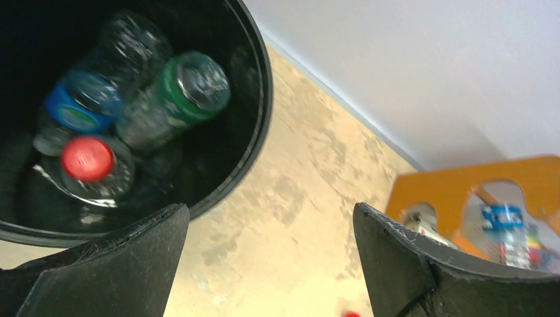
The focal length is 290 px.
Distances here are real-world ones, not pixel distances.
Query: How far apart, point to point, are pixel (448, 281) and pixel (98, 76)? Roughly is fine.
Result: approximately 14 in
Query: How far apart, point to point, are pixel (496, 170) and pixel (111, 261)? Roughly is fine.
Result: approximately 23 in
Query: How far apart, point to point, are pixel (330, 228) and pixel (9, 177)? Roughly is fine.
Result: approximately 20 in
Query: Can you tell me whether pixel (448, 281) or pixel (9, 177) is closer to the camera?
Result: pixel (448, 281)
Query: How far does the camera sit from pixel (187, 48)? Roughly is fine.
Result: approximately 12 in
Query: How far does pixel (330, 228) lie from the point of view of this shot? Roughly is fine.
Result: approximately 23 in
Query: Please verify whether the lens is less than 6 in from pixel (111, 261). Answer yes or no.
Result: yes
